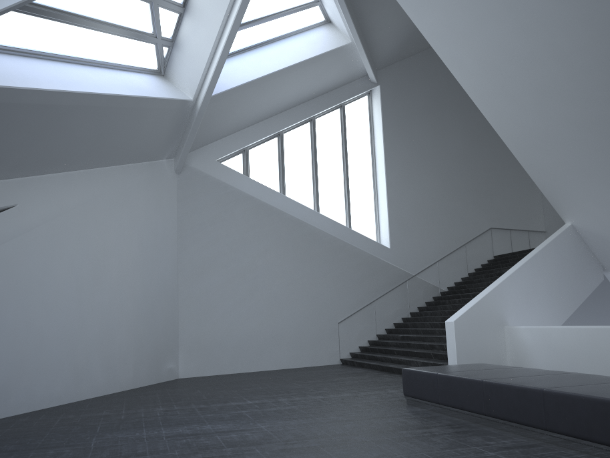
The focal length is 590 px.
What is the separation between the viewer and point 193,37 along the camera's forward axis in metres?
13.9

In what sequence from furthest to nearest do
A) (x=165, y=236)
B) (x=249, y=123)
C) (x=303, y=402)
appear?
(x=249, y=123) → (x=165, y=236) → (x=303, y=402)

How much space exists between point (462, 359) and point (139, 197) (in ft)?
27.5

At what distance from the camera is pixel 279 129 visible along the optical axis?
60.9 feet

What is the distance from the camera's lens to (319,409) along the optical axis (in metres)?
9.31

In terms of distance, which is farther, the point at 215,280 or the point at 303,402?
the point at 215,280

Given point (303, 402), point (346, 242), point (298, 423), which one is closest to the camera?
point (298, 423)

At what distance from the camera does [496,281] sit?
13.7 meters

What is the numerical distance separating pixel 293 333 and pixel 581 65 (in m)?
10.7

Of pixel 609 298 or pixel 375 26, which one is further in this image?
pixel 609 298

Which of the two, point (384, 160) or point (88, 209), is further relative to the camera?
point (384, 160)

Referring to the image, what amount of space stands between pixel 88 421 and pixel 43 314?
9.04 feet

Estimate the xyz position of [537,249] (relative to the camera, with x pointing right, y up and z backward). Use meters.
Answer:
(5.86, -0.51, -14.98)

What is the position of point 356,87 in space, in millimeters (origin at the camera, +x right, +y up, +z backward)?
(1790, 4887, -20539)

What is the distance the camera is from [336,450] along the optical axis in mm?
6387

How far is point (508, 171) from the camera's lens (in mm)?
24250

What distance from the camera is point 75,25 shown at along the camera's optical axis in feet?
35.9

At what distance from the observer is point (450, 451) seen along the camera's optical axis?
6125 millimetres

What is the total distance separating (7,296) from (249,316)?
791cm

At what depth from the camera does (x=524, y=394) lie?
668cm

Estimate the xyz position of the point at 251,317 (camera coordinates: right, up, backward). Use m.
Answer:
(-1.55, -2.55, -17.05)

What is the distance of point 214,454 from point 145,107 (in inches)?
344

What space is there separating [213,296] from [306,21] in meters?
8.60
